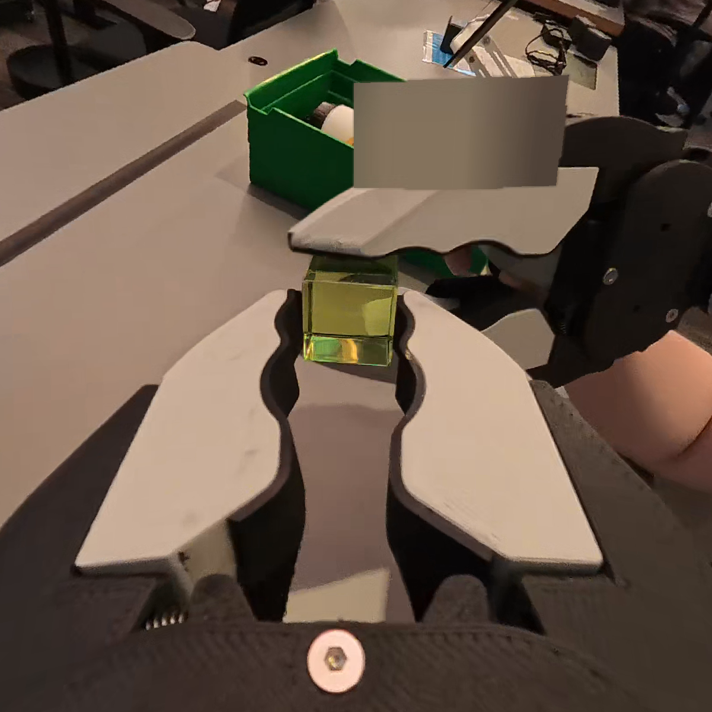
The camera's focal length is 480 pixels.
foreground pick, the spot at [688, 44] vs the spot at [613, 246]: The spot at [613, 246].
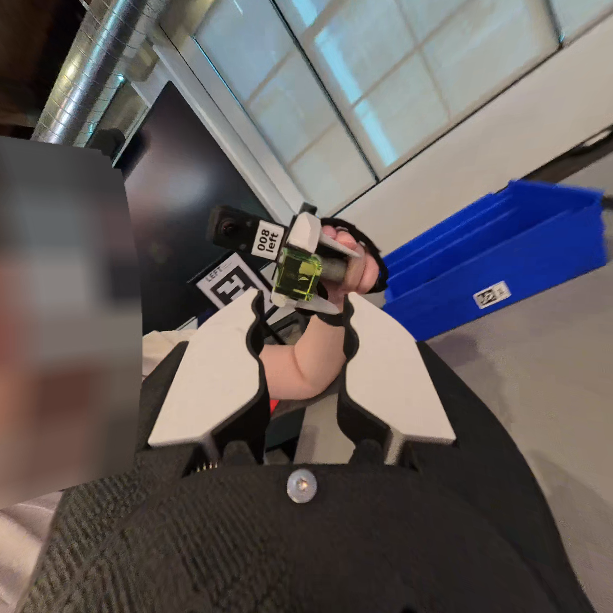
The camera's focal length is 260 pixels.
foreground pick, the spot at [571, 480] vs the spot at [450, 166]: The spot at [571, 480].
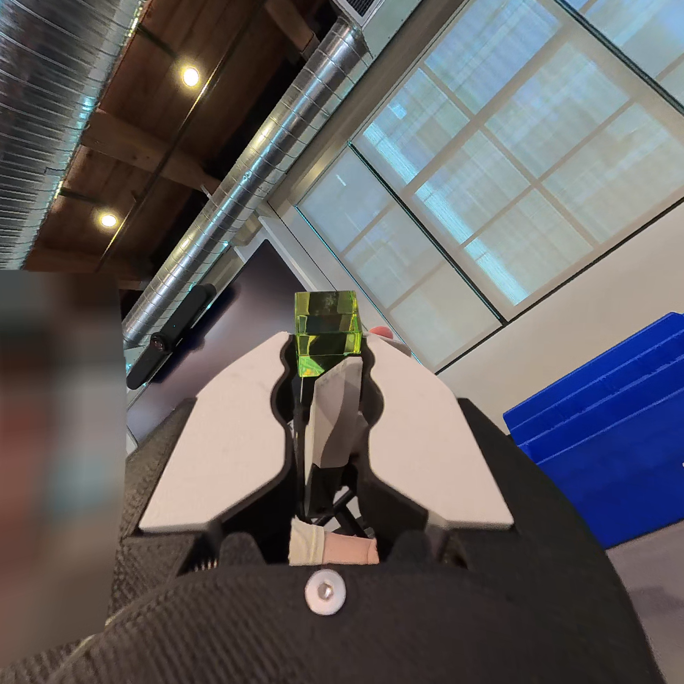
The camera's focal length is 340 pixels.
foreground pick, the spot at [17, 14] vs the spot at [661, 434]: The spot at [661, 434].
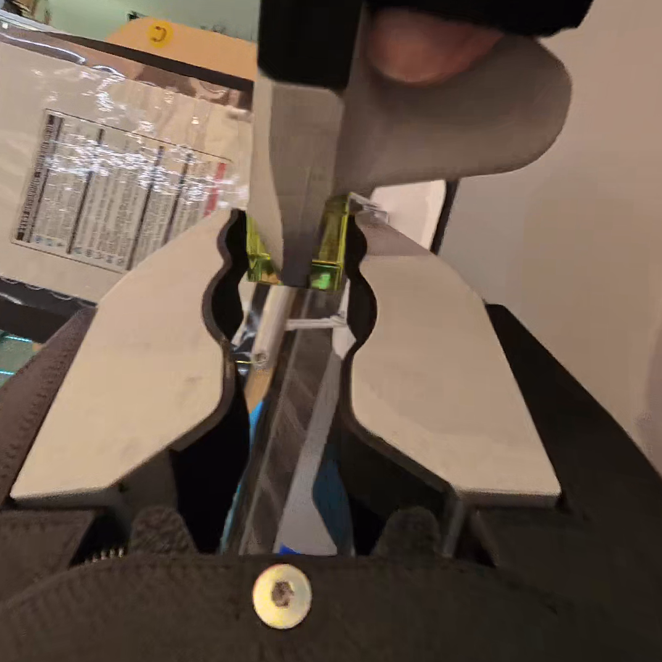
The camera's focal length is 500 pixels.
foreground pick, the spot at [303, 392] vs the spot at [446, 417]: The spot at [446, 417].
